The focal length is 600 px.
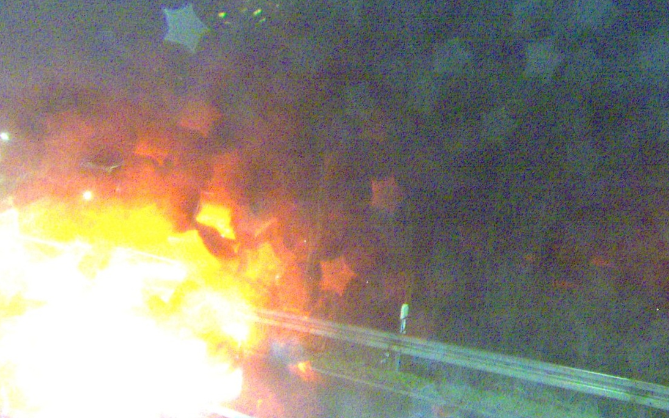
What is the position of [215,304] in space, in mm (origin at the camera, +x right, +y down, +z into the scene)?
(-981, 776, 5225)

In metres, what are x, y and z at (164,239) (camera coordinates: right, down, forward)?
(-5.79, 1.07, 22.13)

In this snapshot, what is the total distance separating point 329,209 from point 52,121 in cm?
2544

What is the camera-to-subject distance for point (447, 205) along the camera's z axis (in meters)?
15.3

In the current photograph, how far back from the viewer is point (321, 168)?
645 inches

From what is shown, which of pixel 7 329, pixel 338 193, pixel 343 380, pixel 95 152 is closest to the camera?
pixel 7 329

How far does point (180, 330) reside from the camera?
4909 millimetres

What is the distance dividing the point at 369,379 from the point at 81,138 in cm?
3283

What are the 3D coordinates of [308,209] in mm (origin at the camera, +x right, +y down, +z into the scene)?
(-663, 35, 16953)

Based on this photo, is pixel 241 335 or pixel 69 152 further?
pixel 69 152

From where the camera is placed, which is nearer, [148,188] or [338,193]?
[338,193]

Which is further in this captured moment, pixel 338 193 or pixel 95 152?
pixel 95 152

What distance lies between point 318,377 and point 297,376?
71 cm

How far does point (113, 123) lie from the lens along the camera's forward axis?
3759 centimetres

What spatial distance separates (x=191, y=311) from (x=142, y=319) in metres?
0.41

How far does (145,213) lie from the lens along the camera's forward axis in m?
23.8

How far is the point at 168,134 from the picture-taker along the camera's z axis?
4015 centimetres

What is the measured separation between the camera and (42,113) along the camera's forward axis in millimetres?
37457

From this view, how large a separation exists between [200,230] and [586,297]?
1536cm

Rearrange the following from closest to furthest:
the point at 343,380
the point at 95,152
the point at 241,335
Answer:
the point at 241,335, the point at 343,380, the point at 95,152

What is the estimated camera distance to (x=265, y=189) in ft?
59.8

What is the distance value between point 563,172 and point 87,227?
21.1 m

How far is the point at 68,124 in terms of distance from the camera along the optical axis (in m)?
38.5
